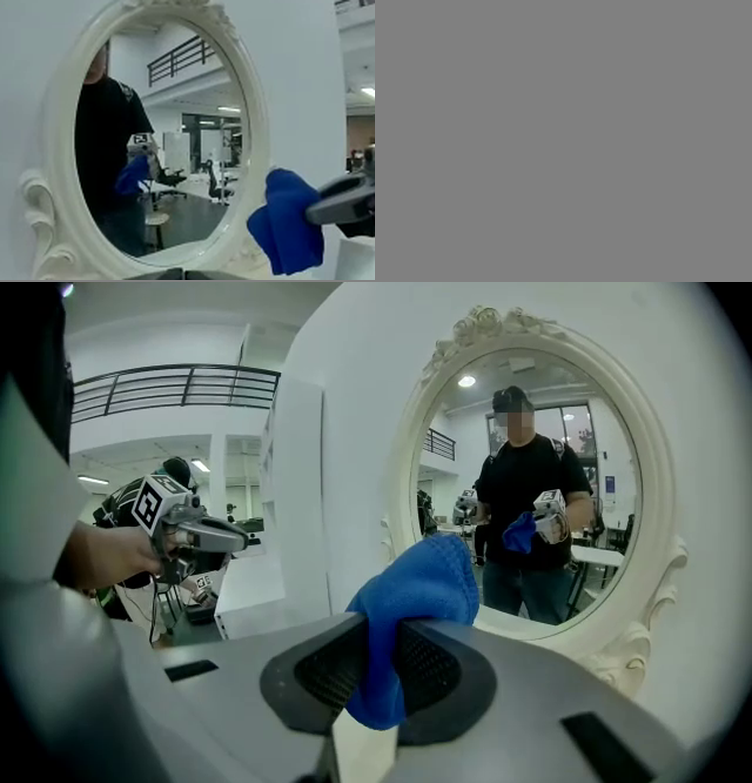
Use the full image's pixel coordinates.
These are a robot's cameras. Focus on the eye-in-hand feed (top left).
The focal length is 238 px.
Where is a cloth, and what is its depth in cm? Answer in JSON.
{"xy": [288, 220], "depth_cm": 27.9}
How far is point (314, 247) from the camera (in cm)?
26.8
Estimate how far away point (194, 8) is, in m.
0.502
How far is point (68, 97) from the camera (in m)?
0.375
